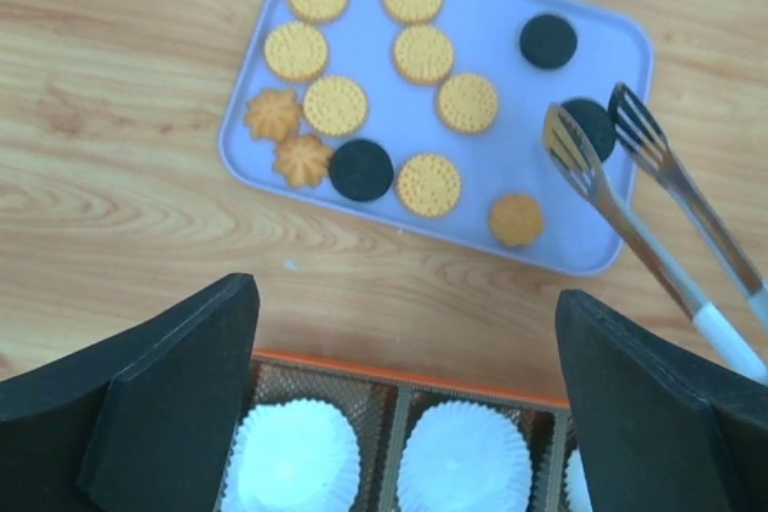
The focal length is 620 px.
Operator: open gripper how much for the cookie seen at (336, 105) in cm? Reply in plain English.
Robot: Around 4.7 centimetres, I'd say.
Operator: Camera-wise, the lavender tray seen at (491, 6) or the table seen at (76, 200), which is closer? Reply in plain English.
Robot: The table is nearer.
